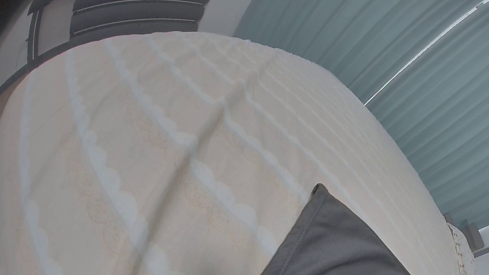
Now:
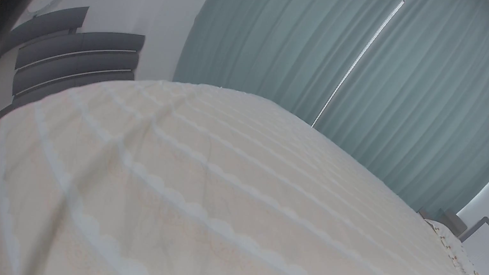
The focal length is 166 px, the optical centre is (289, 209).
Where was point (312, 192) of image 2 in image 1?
[358, 155]
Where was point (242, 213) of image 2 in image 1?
[318, 150]
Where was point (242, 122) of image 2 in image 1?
[312, 90]
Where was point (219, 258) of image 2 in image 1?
[308, 167]
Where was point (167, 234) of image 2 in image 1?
[282, 146]
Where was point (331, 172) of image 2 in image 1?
[374, 148]
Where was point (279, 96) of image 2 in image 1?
[339, 69]
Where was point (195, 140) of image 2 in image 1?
[285, 97]
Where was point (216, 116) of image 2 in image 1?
[294, 81]
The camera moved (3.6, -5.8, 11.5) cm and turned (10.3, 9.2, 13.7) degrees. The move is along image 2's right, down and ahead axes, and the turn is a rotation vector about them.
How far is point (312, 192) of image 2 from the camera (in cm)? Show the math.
In image 1: (358, 155)
Lens distortion: too large to triangulate
Depth by eye: about 30.3 cm
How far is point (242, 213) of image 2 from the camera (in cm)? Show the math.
In image 1: (318, 150)
Lens distortion: small
Without the rotation = (318, 150) rotated by (-10.3, -9.2, -13.7) degrees = (280, 180)
Parallax in x = 280 - 242 = 38 px
Pixels from centre = 280 - 289 = -9 px
Depth = (focal length * move right - pixels from centre * move ahead) / parallax = (166 * 3.6 - (-9) * 11.5) / 38 = (597.6 - (-103.5)) / 38 = 701.1 / 38 = 18.4 cm
